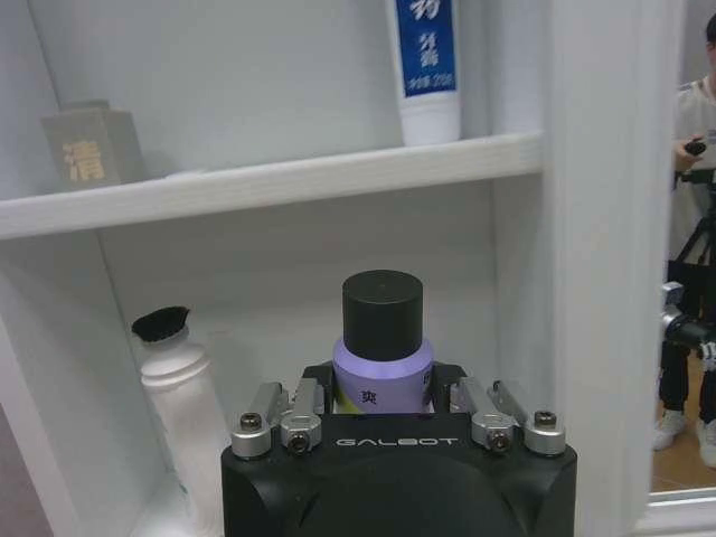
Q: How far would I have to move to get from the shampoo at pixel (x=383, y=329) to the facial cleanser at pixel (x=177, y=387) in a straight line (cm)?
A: 13.6 centimeters
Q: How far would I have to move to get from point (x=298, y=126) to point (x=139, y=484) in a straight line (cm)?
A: 26.5 centimeters
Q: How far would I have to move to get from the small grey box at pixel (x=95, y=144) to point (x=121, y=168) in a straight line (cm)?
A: 1.6 centimeters
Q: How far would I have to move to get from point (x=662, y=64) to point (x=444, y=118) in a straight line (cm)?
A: 9.6 centimeters
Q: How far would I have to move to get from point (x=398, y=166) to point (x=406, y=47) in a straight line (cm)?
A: 7.1 centimeters
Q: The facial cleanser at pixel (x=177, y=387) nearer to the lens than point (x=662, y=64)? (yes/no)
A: No
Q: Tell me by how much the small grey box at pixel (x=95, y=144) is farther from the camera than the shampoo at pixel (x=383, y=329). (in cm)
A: 4.6 centimeters
